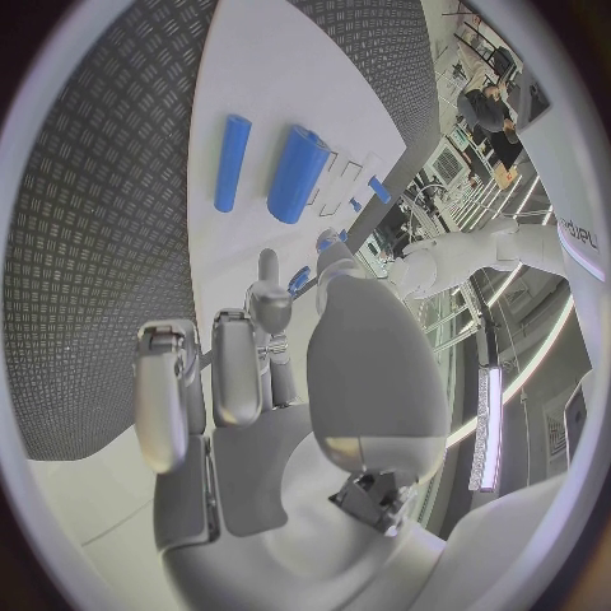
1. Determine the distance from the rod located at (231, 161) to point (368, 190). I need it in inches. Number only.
11.8
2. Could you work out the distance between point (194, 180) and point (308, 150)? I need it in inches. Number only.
3.1
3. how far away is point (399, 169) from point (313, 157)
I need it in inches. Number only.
14.4
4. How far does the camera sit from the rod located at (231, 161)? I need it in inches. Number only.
3.3
